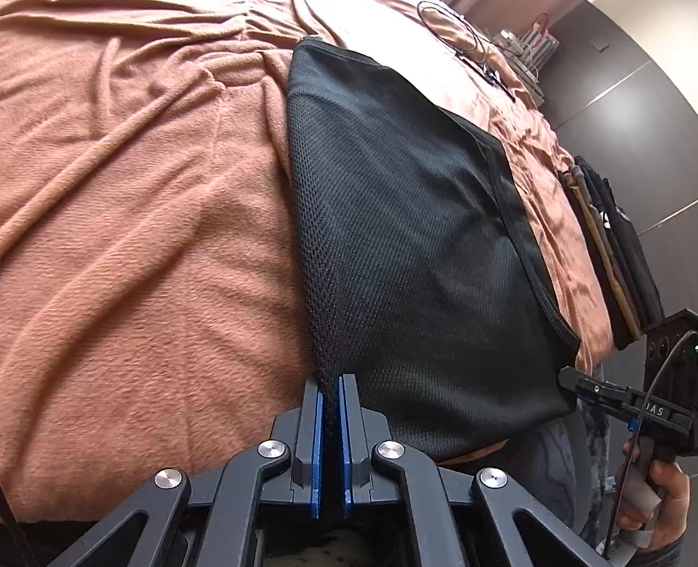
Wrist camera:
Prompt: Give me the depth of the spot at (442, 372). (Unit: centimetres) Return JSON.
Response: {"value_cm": 16.6}

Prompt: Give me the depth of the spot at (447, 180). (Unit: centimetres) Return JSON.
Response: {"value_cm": 23.1}

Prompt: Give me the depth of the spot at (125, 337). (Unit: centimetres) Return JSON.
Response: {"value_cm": 10.0}

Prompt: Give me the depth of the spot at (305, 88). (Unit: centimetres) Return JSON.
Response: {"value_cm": 19.4}

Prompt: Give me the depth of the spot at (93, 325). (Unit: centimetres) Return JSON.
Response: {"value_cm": 9.4}

